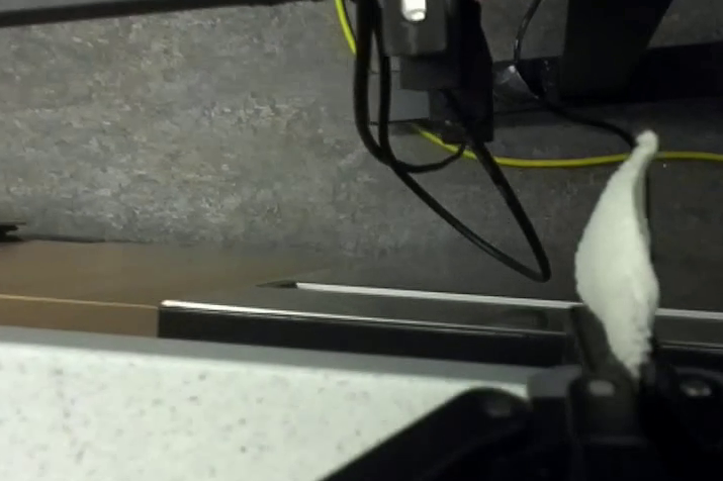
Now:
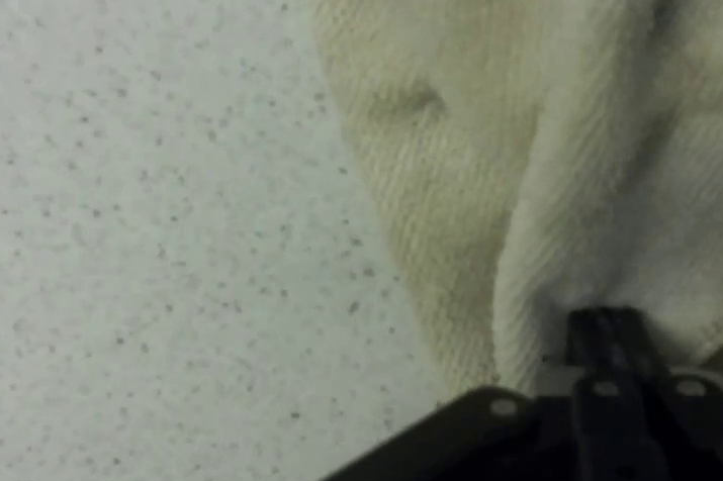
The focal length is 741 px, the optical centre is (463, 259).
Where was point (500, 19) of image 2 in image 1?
out of view
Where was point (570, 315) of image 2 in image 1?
moved
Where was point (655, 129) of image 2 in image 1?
out of view
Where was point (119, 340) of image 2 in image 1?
out of view
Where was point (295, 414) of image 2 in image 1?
out of view
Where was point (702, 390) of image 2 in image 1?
on the gripper
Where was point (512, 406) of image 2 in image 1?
on the gripper
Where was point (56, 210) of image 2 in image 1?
out of view
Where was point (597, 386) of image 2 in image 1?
on the gripper
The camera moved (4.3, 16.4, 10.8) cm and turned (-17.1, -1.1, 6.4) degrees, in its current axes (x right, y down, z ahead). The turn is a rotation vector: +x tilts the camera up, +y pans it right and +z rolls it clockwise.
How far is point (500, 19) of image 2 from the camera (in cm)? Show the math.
Match in image 1: out of view, so can't triangulate
Depth ≈ 14.9 cm
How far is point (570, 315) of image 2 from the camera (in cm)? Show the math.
Match in image 1: it moved, so can't triangulate
Depth ≈ 16.1 cm
